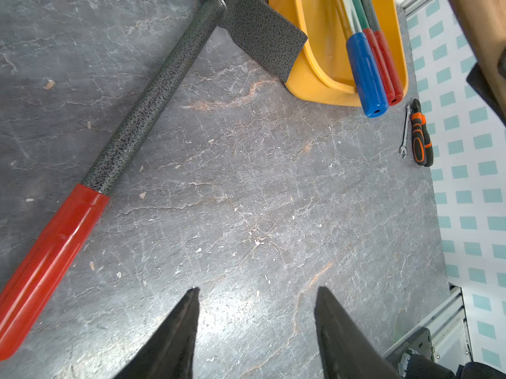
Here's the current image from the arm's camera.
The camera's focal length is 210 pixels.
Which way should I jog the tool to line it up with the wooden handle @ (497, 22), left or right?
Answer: right
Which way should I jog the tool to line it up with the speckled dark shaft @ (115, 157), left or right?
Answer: left
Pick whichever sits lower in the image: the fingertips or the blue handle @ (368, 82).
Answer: the fingertips
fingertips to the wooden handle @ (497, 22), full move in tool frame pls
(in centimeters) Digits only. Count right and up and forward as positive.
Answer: (14.7, 11.2, 9.4)
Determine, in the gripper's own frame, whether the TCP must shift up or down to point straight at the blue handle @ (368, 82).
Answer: up
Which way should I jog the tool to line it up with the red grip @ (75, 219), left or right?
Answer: left
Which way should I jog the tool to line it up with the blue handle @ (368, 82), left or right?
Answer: right
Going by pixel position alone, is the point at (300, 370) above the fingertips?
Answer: no
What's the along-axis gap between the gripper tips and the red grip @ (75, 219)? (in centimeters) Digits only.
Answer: 6.8
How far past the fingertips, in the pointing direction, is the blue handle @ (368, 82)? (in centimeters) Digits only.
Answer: 22.3
